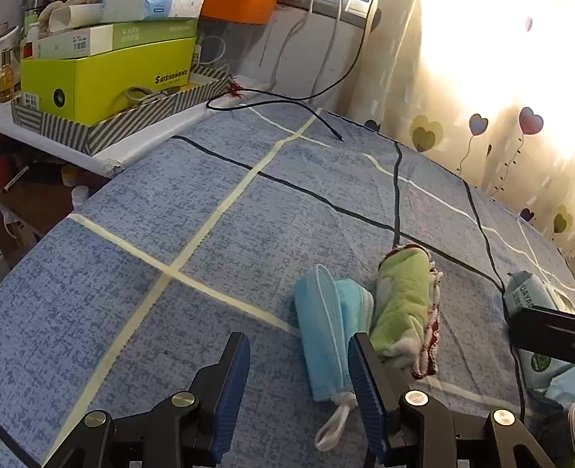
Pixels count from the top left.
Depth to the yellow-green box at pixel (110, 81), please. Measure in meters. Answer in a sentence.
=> The distance from the camera to the yellow-green box at pixel (110, 81) is 0.303 meters.
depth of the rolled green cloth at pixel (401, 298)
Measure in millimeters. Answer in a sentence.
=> The distance from the camera to the rolled green cloth at pixel (401, 298) is 175 millimeters.
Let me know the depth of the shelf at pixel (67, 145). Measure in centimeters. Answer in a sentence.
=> The estimated depth of the shelf at pixel (67, 145) from the camera is 27.7 centimeters.
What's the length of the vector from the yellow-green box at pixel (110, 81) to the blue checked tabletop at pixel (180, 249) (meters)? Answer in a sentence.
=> The straight-line distance between the yellow-green box at pixel (110, 81) and the blue checked tabletop at pixel (180, 249) is 0.272 meters.
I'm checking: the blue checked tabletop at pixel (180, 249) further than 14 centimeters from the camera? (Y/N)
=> Y
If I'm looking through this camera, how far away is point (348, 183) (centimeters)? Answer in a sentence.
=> The distance between the lens and point (348, 183) is 35.8 centimeters.
